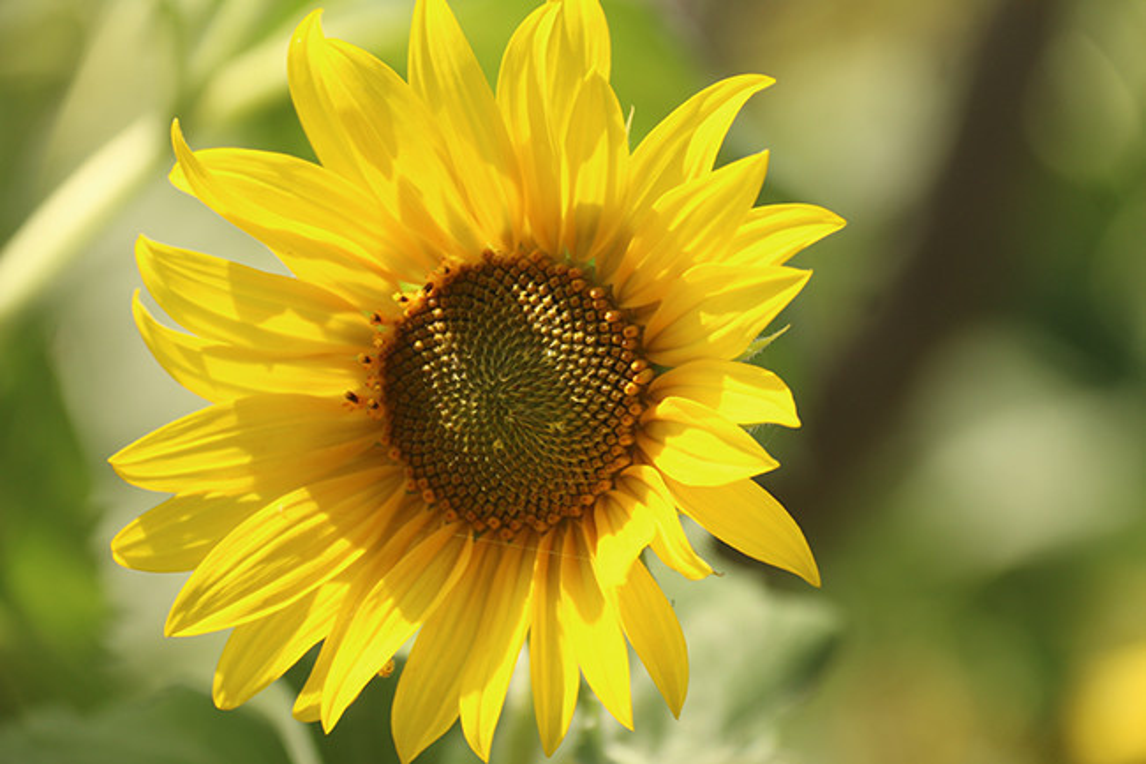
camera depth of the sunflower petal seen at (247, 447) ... 344 millimetres
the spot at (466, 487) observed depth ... 368 millimetres
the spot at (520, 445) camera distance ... 366 millimetres
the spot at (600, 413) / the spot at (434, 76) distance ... 76 millimetres
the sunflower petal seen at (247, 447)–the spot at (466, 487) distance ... 48 millimetres
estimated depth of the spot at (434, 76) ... 327 millimetres
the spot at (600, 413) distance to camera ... 360 millimetres
